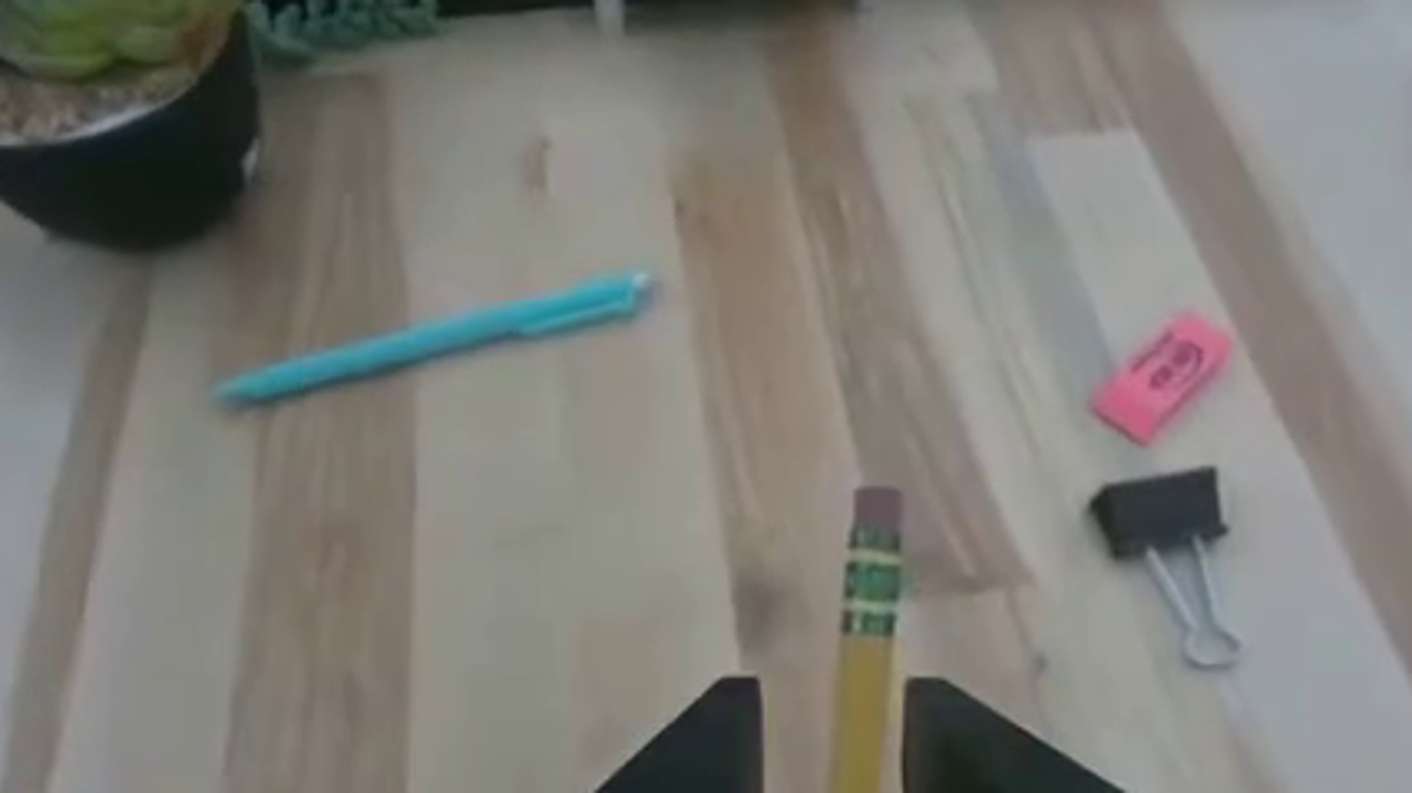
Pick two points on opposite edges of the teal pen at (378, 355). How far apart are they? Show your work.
Actual span ≈ 13.7 cm
Edge pixels: (216, 396), (646, 289)
Span in pixels = √((646 - 216)² + (396 - 289)²) = 443 px
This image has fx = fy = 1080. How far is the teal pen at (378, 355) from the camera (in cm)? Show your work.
Depth = focal length × actual span / span in pixels = 1080 × 13.7 / 443 = 33.4 cm
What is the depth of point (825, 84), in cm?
41.5
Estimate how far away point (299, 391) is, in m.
0.335
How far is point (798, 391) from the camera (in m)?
0.335
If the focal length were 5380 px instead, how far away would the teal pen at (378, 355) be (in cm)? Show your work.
Depth = focal length × actual span / span in pixels = 5380 × 13.7 / 443 = 166.4 cm
